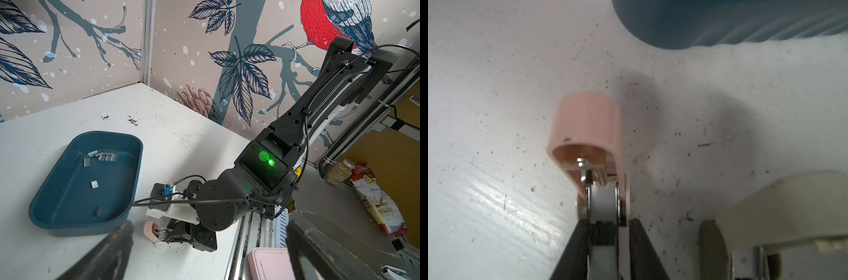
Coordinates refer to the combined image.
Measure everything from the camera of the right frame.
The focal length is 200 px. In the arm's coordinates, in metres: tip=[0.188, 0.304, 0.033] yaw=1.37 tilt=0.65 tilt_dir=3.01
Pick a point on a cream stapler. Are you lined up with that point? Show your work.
Cream stapler: at (804, 217)
Where the gripper would land if it went straight down: (606, 228)
Error right in the picture ≈ 0.058 m
Error up in the picture ≈ 0.016 m
Picture right, in the arm's axes = (cos(yaw), sin(yaw)) = (cos(1.37), sin(1.37)) = (0.199, 0.980)
Picture up, in the arm's axes = (-sin(yaw), cos(yaw)) = (-0.980, 0.199)
Move = error right × picture right + error up × picture up = 0.058 × (0.199, 0.980) + 0.016 × (-0.980, 0.199) = (-0.004, 0.060) m
New position = tip + move = (0.188, 0.304) + (-0.004, 0.060) = (0.184, 0.364) m
Distance to move = √((-0.004)² + 0.060²) = 0.060 m
Lined up (within 0.02 m)? 0.060 ≥ 0.02, so no
